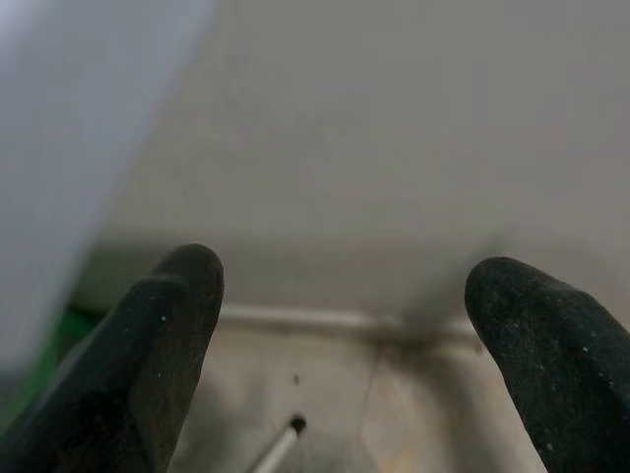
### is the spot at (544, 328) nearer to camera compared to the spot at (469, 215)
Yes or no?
yes

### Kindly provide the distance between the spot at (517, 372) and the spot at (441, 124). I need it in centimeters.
Roughly 29.8 cm.

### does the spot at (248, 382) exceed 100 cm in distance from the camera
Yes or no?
no

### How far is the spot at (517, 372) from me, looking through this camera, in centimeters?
8.0 cm or so.

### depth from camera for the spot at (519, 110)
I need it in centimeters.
Its depth is about 32.1 cm.

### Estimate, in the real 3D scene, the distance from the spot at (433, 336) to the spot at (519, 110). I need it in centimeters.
Around 52.0 cm.

